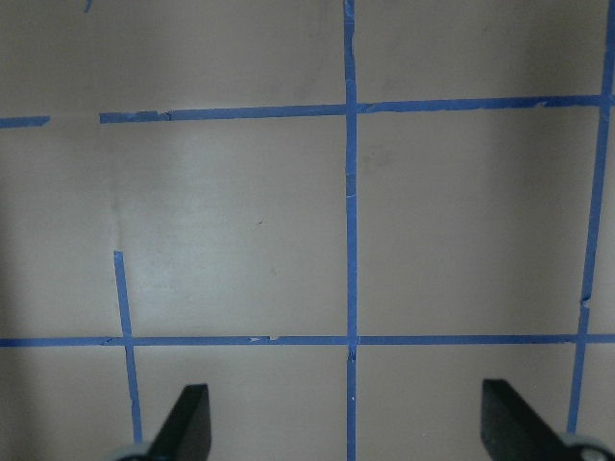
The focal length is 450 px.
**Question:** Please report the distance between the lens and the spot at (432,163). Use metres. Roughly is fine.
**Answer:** ~0.43 m

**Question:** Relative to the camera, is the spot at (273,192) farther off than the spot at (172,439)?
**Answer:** yes

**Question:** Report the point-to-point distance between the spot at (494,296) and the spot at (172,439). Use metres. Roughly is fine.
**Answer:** ~0.41 m

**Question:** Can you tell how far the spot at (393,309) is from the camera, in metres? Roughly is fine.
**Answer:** ~0.47 m

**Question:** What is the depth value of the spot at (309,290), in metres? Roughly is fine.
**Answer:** ~0.47 m

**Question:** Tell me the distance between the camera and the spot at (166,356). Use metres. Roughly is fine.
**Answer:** ~0.49 m

